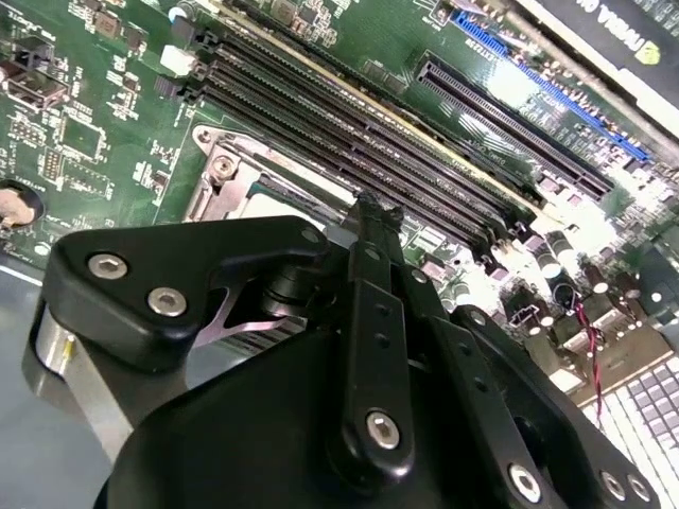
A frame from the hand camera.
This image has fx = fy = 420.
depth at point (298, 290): 10.8cm
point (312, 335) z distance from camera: 8.5cm
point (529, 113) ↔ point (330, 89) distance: 7.4cm
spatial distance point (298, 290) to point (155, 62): 10.9cm
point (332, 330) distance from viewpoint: 9.0cm
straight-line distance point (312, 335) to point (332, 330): 0.6cm
